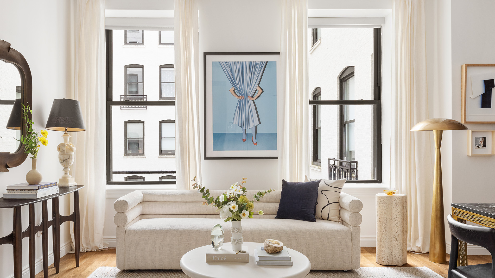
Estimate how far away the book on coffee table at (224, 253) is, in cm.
218.2
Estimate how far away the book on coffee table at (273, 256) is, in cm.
213.9
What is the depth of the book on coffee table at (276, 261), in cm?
212.7
